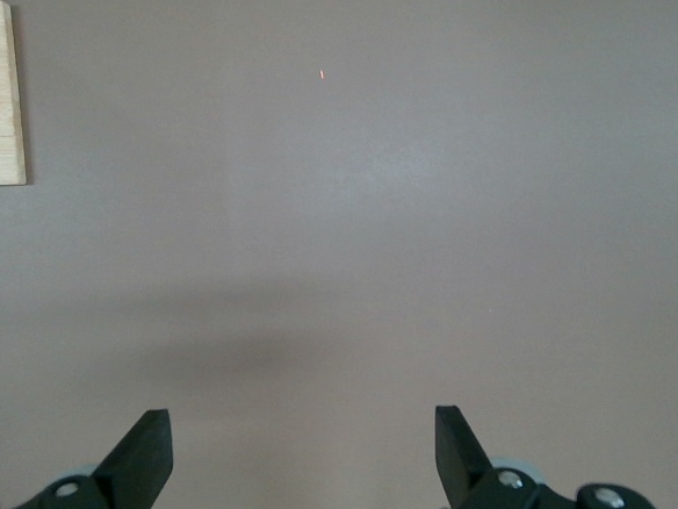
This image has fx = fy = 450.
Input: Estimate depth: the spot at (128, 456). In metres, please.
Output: 0.120
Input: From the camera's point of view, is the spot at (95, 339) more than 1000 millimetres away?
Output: No.
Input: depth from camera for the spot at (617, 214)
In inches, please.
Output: 25.6
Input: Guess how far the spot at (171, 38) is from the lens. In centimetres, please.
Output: 60.1
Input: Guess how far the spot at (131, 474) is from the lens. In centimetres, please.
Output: 12.0
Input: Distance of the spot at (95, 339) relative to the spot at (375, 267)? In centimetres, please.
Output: 41.3
